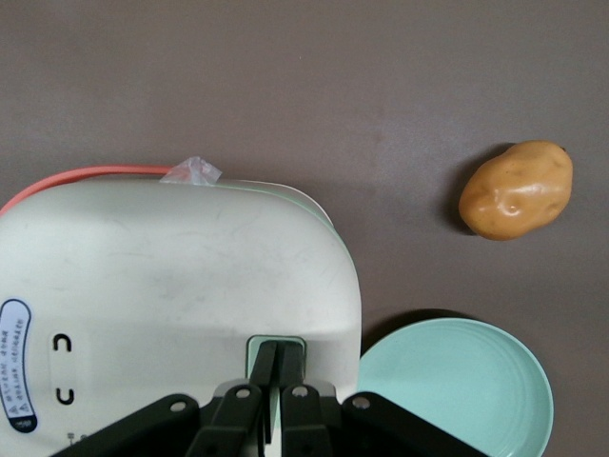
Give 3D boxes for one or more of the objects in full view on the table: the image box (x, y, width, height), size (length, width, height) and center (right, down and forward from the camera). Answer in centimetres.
1. yellow potato: [459, 141, 114, 100], [8.5, 6.1, 5.4], [16.6, -3.1, 29.6] cm

